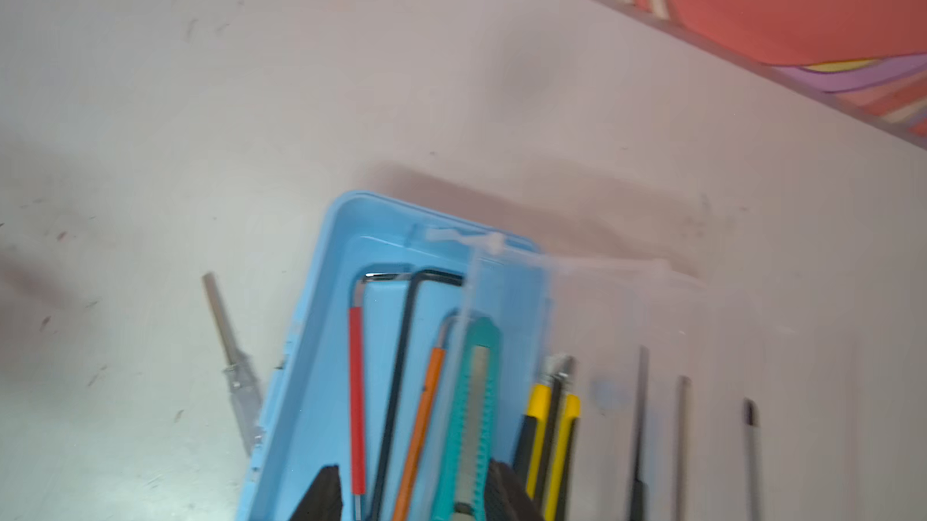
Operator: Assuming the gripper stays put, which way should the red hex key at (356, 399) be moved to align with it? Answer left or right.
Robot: Right.
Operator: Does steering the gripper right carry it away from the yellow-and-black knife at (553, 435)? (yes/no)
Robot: No.
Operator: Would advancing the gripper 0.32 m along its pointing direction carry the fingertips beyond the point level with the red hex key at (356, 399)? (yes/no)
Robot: Yes.
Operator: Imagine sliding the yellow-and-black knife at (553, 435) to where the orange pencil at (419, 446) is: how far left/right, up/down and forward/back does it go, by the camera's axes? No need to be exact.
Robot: Left by 0.08 m, down by 0.04 m and forward by 0.07 m.
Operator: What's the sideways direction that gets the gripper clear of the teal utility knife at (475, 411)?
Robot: Left.
